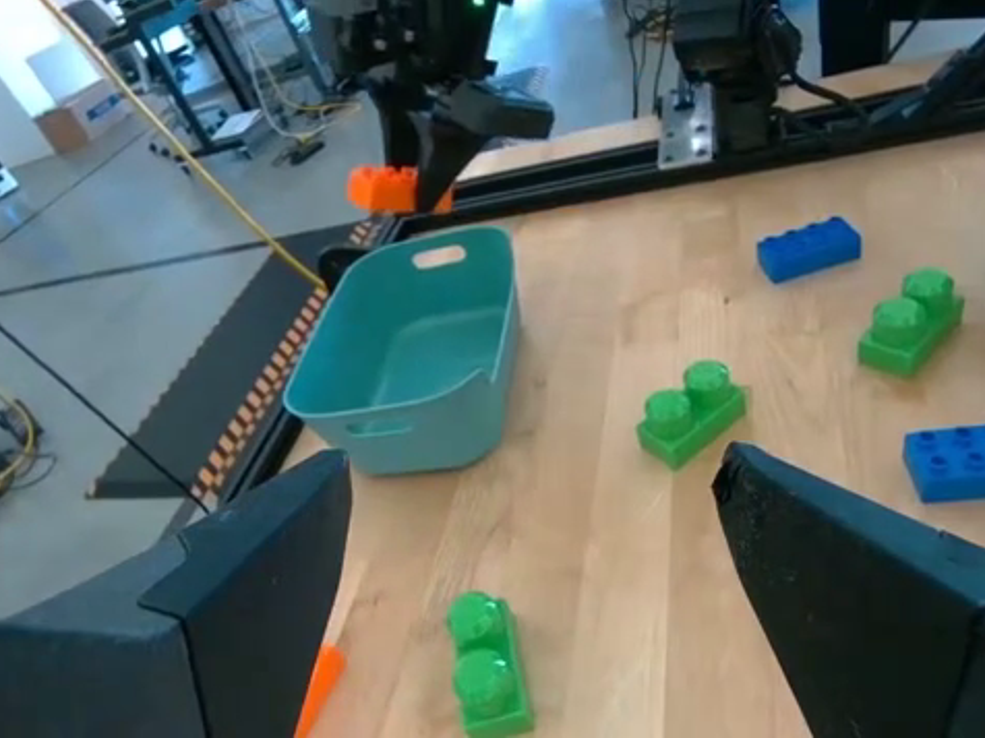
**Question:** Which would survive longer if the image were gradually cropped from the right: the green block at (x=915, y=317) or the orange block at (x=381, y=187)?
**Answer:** The orange block.

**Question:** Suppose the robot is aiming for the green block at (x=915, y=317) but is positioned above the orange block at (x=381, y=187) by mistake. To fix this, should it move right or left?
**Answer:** Right.

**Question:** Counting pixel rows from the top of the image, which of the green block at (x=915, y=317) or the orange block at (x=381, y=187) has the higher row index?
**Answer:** The green block.

